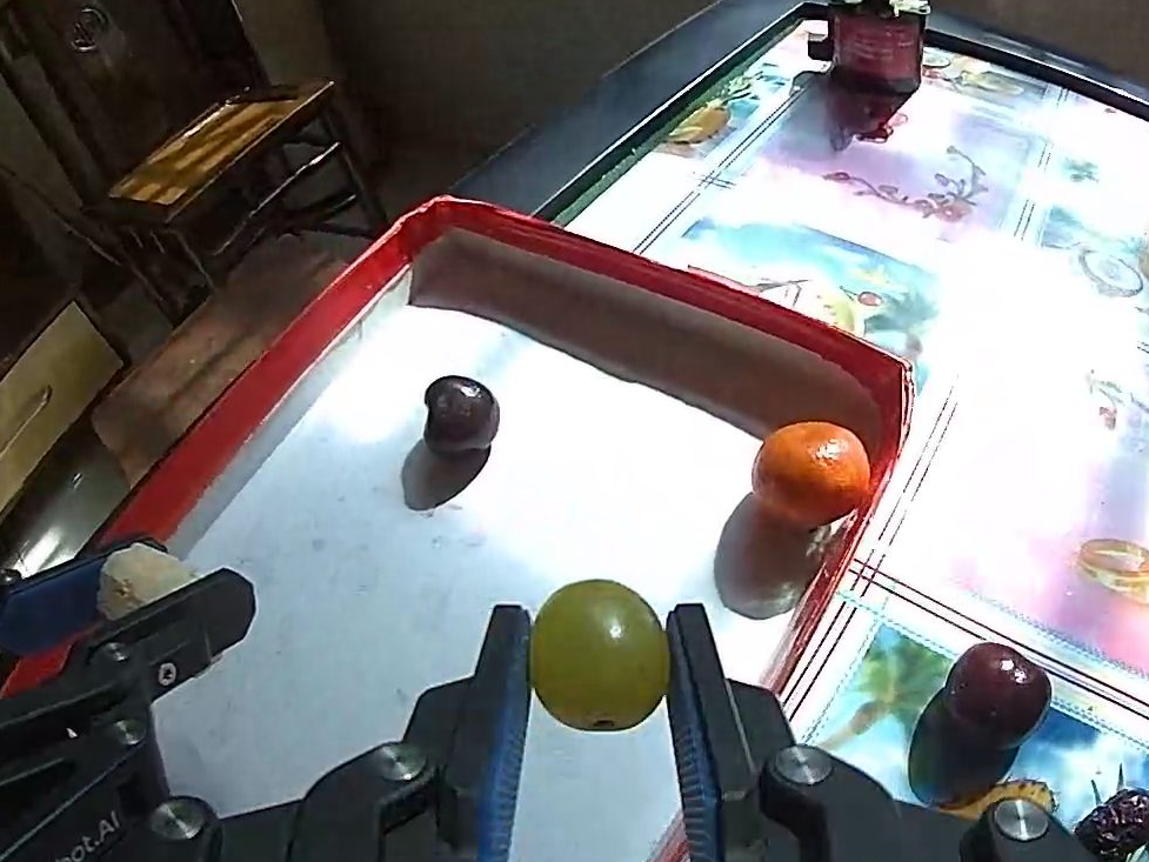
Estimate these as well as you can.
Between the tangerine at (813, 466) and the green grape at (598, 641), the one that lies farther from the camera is the tangerine.
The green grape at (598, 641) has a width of 2 centimeters.
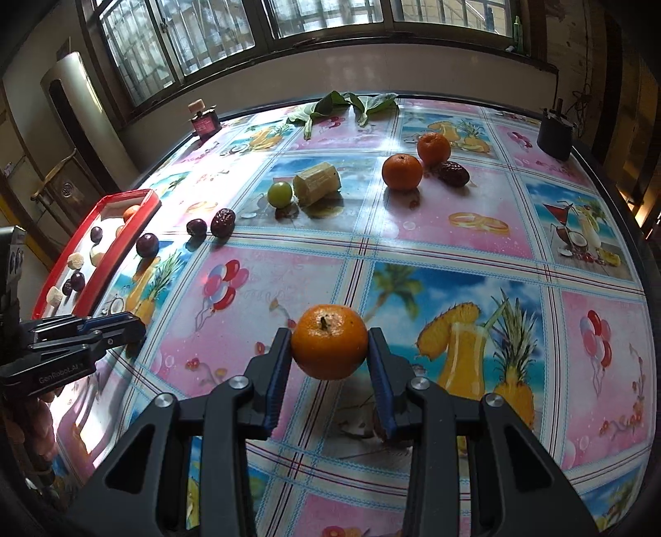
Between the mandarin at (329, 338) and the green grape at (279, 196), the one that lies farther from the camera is the green grape.
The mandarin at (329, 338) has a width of 3 centimeters.
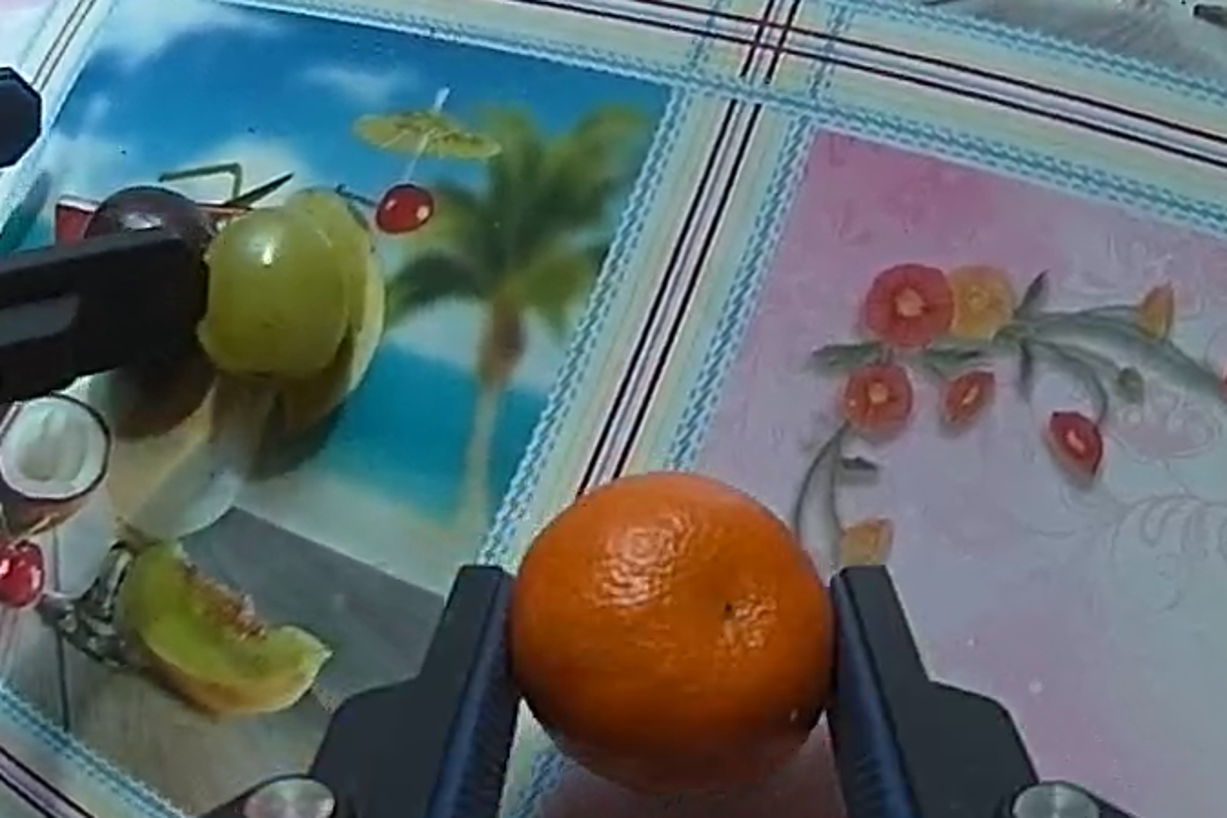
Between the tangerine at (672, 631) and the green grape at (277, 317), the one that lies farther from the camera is the green grape.
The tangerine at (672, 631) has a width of 3 centimeters.
